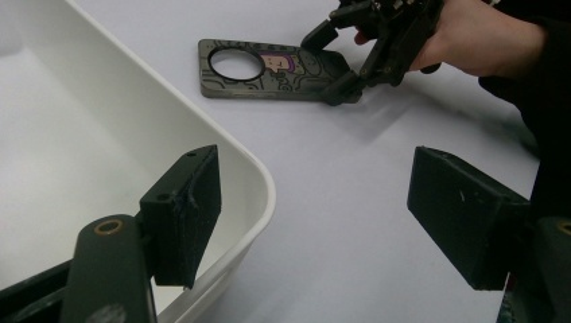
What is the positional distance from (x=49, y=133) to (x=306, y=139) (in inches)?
7.63

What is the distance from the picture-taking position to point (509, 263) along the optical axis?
0.07 metres

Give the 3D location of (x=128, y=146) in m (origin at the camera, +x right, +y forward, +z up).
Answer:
(-0.106, 0.197, 0.011)

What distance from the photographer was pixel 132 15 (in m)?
0.31

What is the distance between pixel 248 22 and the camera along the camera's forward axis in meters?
0.36

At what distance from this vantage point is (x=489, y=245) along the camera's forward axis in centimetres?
7.2

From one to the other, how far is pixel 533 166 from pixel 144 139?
385 mm

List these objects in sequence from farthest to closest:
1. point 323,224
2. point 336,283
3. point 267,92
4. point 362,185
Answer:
1. point 267,92
2. point 362,185
3. point 323,224
4. point 336,283

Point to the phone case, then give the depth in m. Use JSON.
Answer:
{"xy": [270, 72], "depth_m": 0.288}

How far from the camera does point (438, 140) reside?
30.7 cm

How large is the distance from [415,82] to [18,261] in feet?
1.31

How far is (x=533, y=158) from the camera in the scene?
0.33 meters

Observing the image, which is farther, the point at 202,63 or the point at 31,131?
the point at 202,63

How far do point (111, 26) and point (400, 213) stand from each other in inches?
12.95

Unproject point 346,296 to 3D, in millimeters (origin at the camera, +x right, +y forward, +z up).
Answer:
(40, 188, -87)

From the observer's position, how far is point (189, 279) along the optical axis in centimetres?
6.9

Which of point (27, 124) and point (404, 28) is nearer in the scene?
point (27, 124)

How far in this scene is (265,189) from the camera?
0.11m
